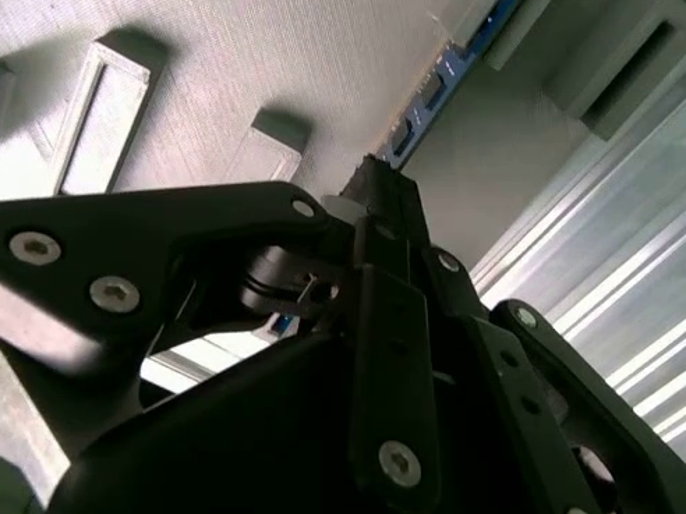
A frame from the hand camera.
pixel (x=127, y=180) camera depth (centimeters): 18.0
sensor-to-pixel (x=573, y=272) distance (centimeters): 20.1
spatial distance pixel (x=367, y=491) to pixel (x=133, y=261) (centimeters): 4.6
farther target (pixel (x=278, y=298), pixel (x=133, y=261)): pixel (x=278, y=298)
d_depth(pixel (x=112, y=109), pixel (x=643, y=88)) (centimeters): 2.2
pixel (x=367, y=491) depth value (centimeters): 6.3
point-to-point distance pixel (x=278, y=298)–pixel (x=643, y=88) (centimeters): 10.3
